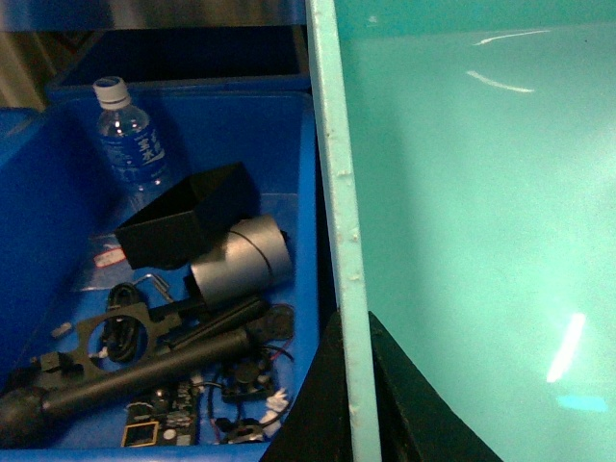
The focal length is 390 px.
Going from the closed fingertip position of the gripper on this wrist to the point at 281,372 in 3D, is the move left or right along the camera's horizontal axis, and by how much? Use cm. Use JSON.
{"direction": "left", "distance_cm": 4.3}

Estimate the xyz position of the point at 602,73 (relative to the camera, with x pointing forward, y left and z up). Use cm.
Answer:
(18.4, -13.3, 7.8)

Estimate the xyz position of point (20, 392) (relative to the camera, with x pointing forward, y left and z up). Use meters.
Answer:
(0.324, 0.246, -0.127)

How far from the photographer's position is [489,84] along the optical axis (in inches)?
7.14

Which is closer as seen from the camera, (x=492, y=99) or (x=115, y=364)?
(x=492, y=99)

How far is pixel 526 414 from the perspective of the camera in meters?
0.149

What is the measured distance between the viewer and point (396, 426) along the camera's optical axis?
0.069 m

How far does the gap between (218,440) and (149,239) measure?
0.619ft

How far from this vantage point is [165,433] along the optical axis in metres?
0.330

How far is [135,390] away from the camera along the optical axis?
33.5 centimetres

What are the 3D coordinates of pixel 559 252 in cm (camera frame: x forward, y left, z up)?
(16.8, -10.4, -0.6)

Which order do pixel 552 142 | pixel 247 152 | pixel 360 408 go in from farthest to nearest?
pixel 247 152 → pixel 552 142 → pixel 360 408

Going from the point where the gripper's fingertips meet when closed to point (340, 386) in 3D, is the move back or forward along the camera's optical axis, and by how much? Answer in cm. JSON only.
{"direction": "back", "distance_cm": 2.9}

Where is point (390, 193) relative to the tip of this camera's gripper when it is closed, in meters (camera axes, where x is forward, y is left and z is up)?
(0.071, -0.023, 0.043)

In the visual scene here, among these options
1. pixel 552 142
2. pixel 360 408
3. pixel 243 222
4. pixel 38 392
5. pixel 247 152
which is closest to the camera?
pixel 360 408

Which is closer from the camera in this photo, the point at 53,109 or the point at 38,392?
the point at 38,392

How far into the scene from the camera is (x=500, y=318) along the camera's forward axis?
160 millimetres

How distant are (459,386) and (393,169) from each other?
0.093 meters

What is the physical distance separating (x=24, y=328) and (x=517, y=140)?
1.527ft

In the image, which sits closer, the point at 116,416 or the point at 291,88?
the point at 116,416

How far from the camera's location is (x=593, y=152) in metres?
0.179

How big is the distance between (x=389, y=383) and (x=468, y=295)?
10.3 centimetres

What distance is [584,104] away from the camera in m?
0.182

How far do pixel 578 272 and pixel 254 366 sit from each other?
0.279m

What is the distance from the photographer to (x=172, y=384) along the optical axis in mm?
343

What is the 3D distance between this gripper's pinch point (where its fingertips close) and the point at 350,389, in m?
0.030

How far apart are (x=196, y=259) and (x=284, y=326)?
107 mm
